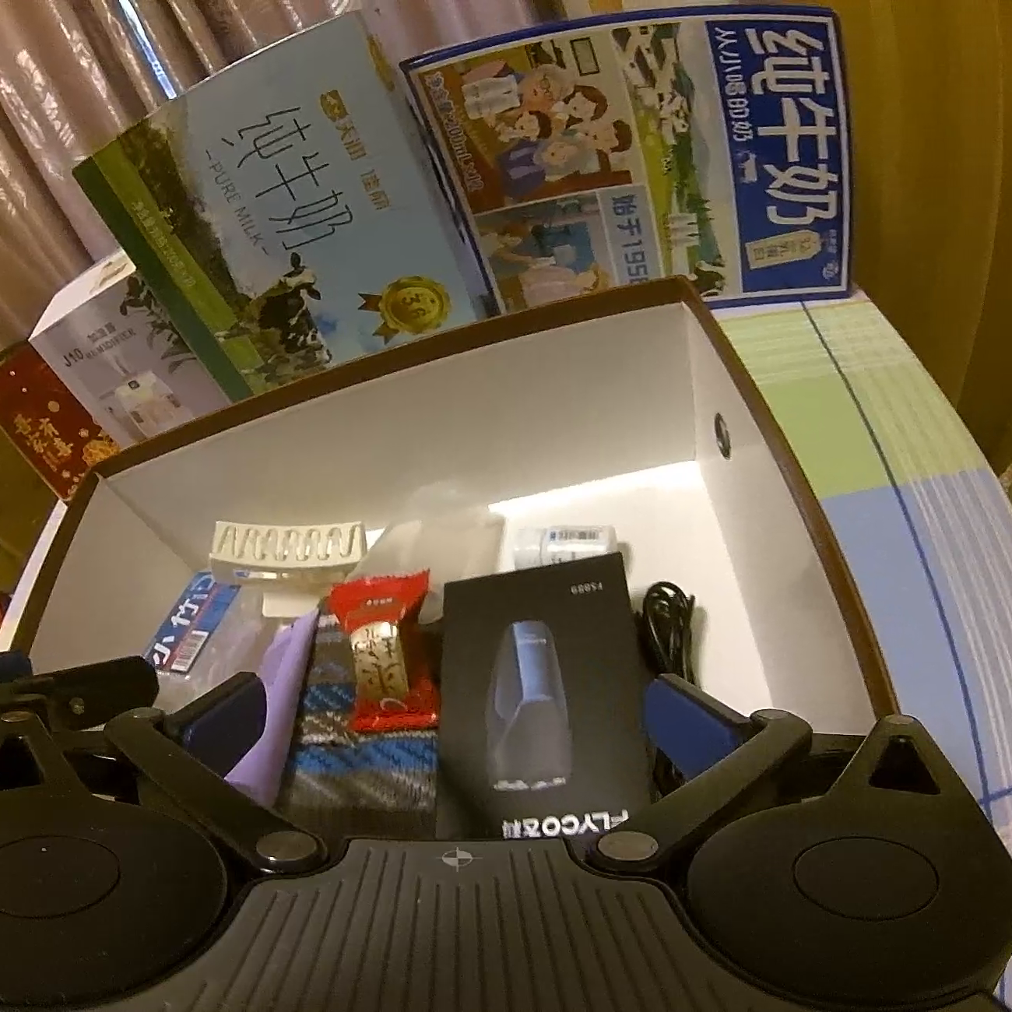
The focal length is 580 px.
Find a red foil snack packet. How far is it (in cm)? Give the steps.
Position in the image: (377, 609)
Edges: (377, 576), (390, 730)
Span in pixels = sqrt((390 - 377)^2 + (730 - 576)^2) = 155 px
True span ≈ 6.9 cm
Depth = focal length * true span / span in pixels = 580 * 6.9 / 155 = 25.8 cm
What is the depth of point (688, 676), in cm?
22.4
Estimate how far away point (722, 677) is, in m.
0.23
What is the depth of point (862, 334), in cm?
31.7
